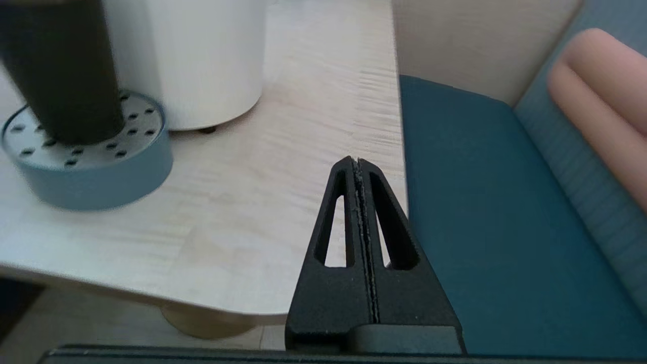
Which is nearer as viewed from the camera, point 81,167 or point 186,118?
point 81,167

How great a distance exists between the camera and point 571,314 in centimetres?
62.6

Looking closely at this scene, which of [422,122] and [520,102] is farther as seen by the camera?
[520,102]

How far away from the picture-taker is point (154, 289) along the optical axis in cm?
24.5

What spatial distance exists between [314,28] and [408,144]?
1.430ft

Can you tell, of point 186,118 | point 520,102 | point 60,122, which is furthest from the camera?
point 520,102

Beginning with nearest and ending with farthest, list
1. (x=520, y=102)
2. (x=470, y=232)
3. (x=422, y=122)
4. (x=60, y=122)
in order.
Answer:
1. (x=60, y=122)
2. (x=470, y=232)
3. (x=422, y=122)
4. (x=520, y=102)

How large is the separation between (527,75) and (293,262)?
137.8 centimetres

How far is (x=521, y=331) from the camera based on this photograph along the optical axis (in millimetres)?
583

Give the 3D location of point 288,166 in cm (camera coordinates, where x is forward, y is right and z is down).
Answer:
(36.2, -3.9, -1.8)

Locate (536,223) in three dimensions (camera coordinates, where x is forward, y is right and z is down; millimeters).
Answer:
(794, 521, 98)

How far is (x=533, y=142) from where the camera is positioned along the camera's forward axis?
108.6 centimetres

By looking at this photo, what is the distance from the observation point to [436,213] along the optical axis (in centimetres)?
76.6

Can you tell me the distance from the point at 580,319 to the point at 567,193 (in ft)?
1.392

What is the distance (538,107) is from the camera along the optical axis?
1136 mm

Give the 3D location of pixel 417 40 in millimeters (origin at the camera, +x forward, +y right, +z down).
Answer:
(1259, 361, -553)

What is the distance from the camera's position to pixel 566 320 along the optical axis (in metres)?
0.615

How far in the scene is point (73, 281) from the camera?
245mm

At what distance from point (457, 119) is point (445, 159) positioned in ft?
0.814

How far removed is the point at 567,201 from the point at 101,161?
1.039 m

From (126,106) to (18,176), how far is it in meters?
0.110

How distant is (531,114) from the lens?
1.168 m

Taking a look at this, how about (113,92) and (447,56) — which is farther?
(447,56)
